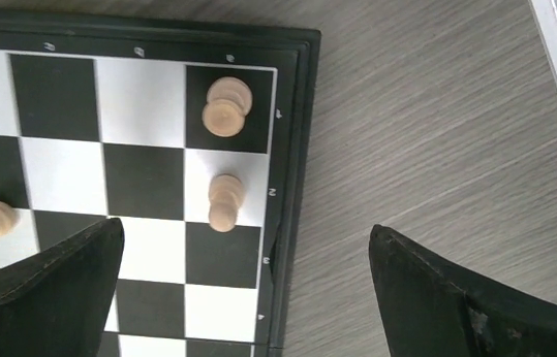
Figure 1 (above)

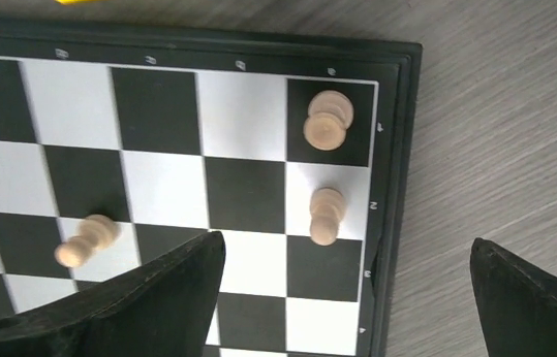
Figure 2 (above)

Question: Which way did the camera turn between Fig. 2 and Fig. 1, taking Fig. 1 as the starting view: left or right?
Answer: Left

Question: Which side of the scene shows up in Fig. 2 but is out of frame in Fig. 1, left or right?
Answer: Left

